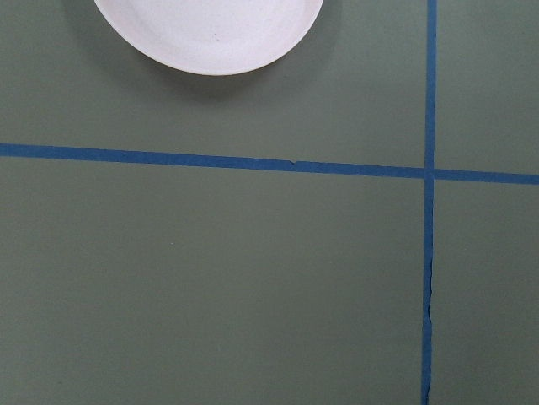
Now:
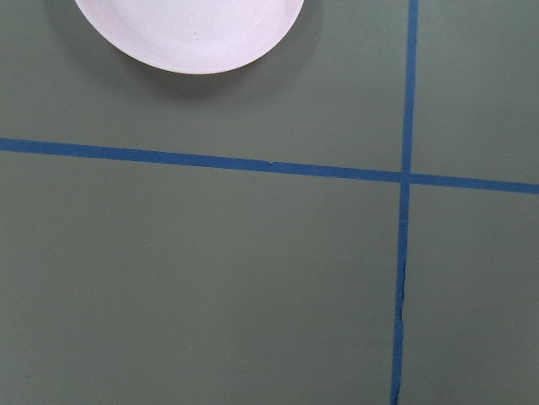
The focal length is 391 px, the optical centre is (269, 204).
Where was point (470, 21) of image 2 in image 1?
[489, 13]
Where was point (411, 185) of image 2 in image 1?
[435, 180]
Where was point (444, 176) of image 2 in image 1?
[468, 171]
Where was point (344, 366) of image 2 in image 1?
[373, 366]
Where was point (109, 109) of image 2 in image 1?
[132, 112]
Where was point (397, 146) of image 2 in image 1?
[419, 141]
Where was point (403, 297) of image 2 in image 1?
[431, 294]
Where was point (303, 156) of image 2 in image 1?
[326, 154]
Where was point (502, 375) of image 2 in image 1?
[532, 370]
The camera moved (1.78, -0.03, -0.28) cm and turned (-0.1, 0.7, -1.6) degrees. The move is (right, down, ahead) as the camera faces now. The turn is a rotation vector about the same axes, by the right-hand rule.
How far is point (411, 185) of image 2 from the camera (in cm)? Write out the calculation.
Match in image 1: (435, 180)
Lens distortion: small
With the camera's turn undone = (435, 180) rotated by (0.1, -0.7, 1.6) degrees = (430, 184)
Parallax in x = 430 - 411 = 19 px
Pixels from centre = 430 - 269 = 161 px
Depth = (focal length * move right - pixels from centre * move ahead) / parallax = (391 * 1.78 - 161 * (-0.28)) / 19 = (695.98 - (-45.08)) / 19 = 741.06 / 19 = 39.0 cm
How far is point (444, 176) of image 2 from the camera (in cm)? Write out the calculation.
Match in image 1: (468, 171)
Lens distortion: small
With the camera's turn undone = (468, 171) rotated by (0.1, -0.7, 1.6) degrees = (463, 176)
Parallax in x = 463 - 444 = 19 px
Pixels from centre = 463 - 269 = 194 px
Depth = (focal length * move right - pixels from centre * move ahead) / parallax = (391 * 1.78 - 194 * (-0.28)) / 19 = (695.98 - (-54.32)) / 19 = 750.3 / 19 = 39.5 cm
